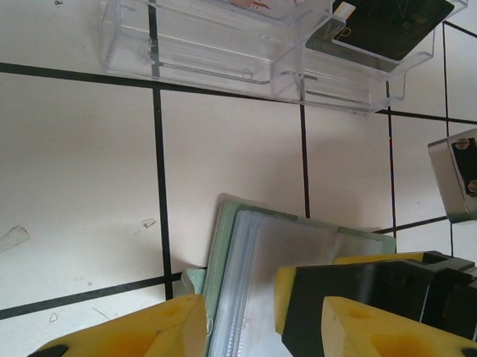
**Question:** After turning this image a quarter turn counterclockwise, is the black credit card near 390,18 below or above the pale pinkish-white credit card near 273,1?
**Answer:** above

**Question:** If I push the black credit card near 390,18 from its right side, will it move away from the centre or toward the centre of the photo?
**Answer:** toward the centre

